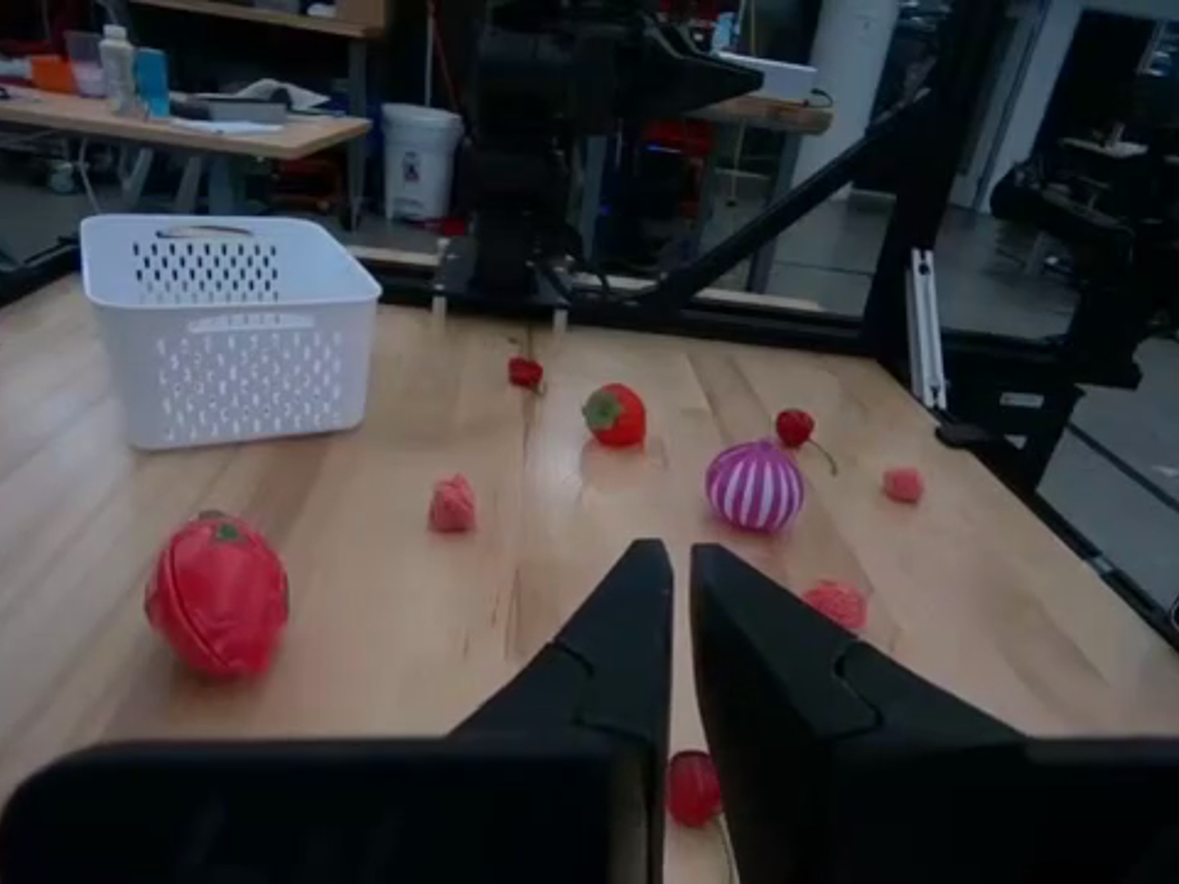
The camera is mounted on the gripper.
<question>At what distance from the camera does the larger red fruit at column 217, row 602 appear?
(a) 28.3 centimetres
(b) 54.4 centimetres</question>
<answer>a</answer>
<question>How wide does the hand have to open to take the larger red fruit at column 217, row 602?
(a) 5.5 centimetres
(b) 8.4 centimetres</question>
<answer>a</answer>
